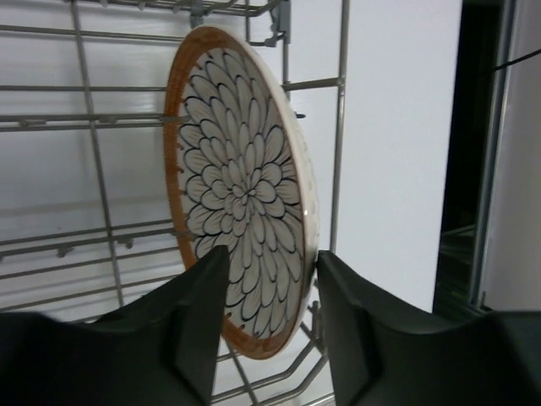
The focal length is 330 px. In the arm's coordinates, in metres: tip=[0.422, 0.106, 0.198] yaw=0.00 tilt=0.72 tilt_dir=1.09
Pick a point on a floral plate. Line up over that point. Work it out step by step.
Floral plate: pixel (239, 175)
Where the gripper would land: (224, 213)
Gap right in the picture ≈ 0.006 m
Gap up in the picture ≈ 0.028 m
Picture right, in the arm's axes = (cos(yaw), sin(yaw)) = (cos(0.00), sin(0.00)) = (1.000, 0.000)
Picture up, in the arm's axes = (-sin(yaw), cos(yaw)) = (0.000, 1.000)
Move = gap right × picture right + gap up × picture up = 0.006 × (1.000, 0.000) + 0.028 × (0.000, 1.000) = (0.006, 0.028) m
Goal = tip + move = (0.422, 0.106) + (0.006, 0.028) = (0.428, 0.134) m
Length of the move = √(0.006² + 0.028²) = 0.029 m
Lined up before the move (within 0.02 m)? 0.029 ≥ 0.02, so no
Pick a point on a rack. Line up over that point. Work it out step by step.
Rack: pixel (122, 237)
Where the gripper would land: (224, 213)
Gap right in the picture ≈ -0.071 m
Gap up in the picture ≈ -0.042 m
Picture right, in the arm's axes = (cos(yaw), sin(yaw)) = (cos(0.00), sin(0.00)) = (1.000, 0.000)
Picture up, in the arm's axes = (-sin(yaw), cos(yaw)) = (0.000, 1.000)
Move = gap right × picture right + gap up × picture up = -0.071 × (1.000, 0.000) + (-0.042) × (0.000, 1.000) = (-0.071, -0.042) m
Goal = tip + move = (0.422, 0.106) + (-0.071, -0.042) = (0.351, 0.064) m
Length of the move = √((-0.071)² + (-0.042)²) = 0.082 m
Lined up before the move (within 0.02 m)? 0.082 ≥ 0.02, so no
